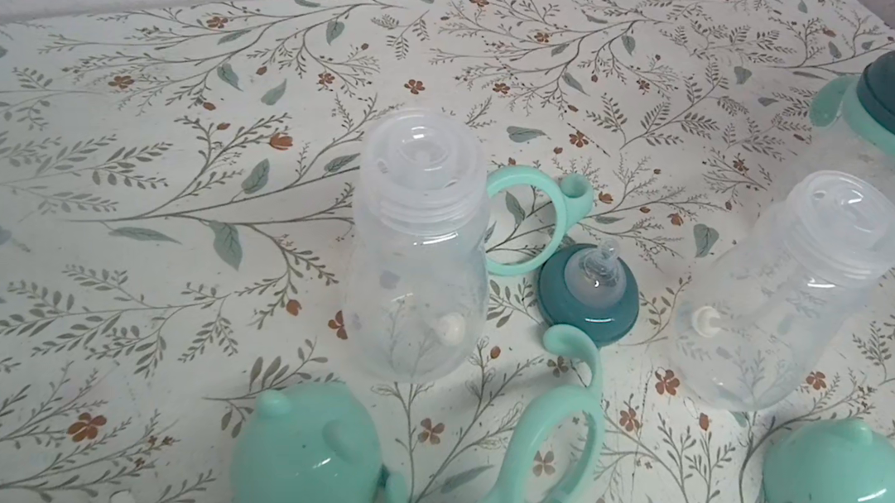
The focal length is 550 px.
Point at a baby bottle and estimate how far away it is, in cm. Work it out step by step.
Pixel: (762, 310)
Endpoints: (694, 388), (879, 192)
Size in pixels = √((879 - 694)² + (388 - 192)²) = 270 px
True size ≈ 13.6 cm
Depth = focal length · true size / size in pixels = 550 · 13.6 / 270 = 27.7 cm
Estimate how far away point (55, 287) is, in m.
0.303
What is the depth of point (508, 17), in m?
0.532
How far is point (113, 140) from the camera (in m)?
0.367
